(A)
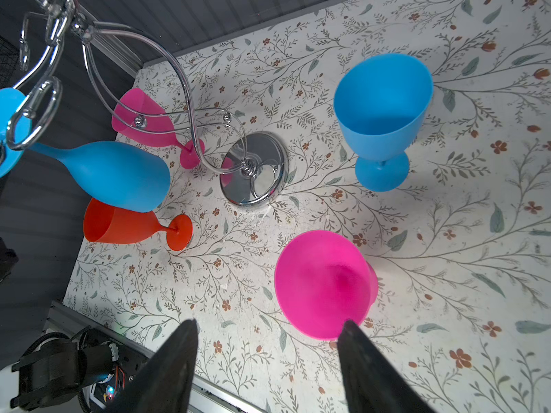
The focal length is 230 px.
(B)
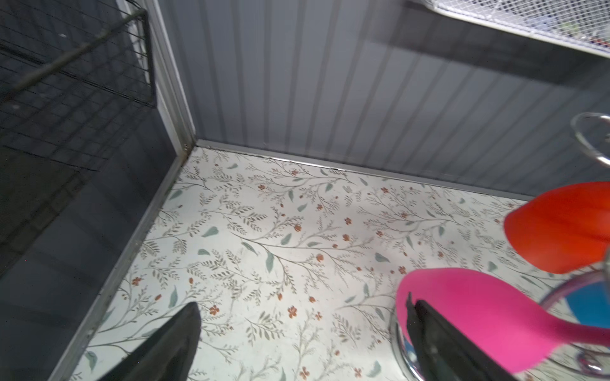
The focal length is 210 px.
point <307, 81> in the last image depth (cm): 44.8
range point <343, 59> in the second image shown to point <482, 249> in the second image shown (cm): 50.4
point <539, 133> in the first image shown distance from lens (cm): 29.3
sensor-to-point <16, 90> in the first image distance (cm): 18.5
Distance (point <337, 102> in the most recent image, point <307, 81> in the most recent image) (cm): 8.2
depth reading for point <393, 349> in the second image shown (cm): 35.0
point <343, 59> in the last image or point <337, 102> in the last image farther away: point <337, 102> in the last image
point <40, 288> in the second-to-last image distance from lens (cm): 61.4
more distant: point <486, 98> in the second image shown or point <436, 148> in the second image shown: point <436, 148> in the second image shown
